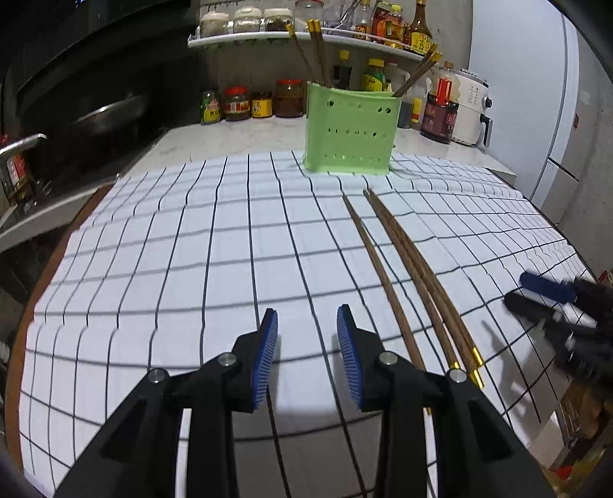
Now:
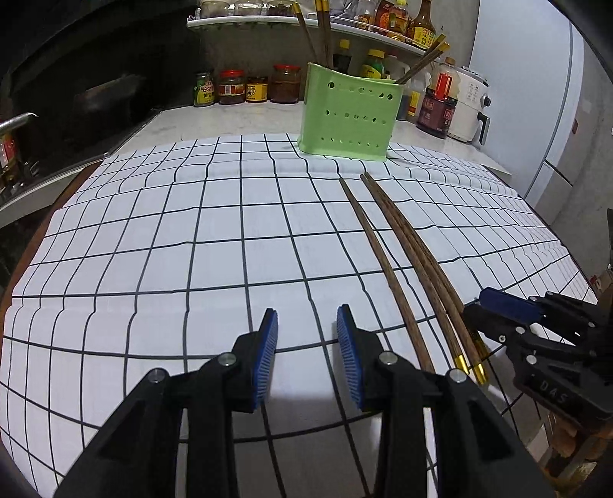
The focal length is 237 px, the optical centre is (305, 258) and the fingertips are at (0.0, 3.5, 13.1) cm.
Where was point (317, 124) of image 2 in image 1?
[320, 142]
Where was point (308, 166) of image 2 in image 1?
[313, 184]
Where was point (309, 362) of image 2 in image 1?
[311, 372]
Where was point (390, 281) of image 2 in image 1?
[389, 295]
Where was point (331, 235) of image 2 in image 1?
[334, 252]
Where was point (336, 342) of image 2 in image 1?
[336, 351]
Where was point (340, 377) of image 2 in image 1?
[340, 384]
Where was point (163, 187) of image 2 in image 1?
[176, 210]
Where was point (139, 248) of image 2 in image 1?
[157, 269]
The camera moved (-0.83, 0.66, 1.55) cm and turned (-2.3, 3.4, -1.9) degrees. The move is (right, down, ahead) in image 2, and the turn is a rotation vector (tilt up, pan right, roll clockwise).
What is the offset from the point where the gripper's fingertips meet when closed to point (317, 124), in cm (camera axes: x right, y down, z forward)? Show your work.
In image 1: (320, 142)
Lens distortion: too large to triangulate
Depth ≈ 28.5 cm
Right of the camera ≈ 1.6 cm
Down from the camera ≈ -18.2 cm
From the fingertips = (right, down, depth) − fingertips = (1.6, -18.2, 28.5) − (0.0, 3.5, 13.1) = (1.6, -21.7, 15.4) cm
Is that point where the fingertips would close? no
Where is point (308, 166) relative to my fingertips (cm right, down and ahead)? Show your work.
In image 1: (313, 184)
Lens distortion: small
With the camera's turn undone = (313, 184) rotated by (2.3, -3.4, 1.9) degrees = (302, 174)
Parallax in y = 174 − 166 = 8 px, too small to triangulate
Depth ≈ 27.0 cm
Right of the camera ≈ 0.4 cm
Down from the camera ≈ -11.1 cm
From the fingertips = (right, down, depth) − fingertips = (0.4, -11.1, 27.0) − (0.0, 3.5, 13.1) = (0.4, -14.6, 13.9) cm
Is that point where the fingertips would close? no
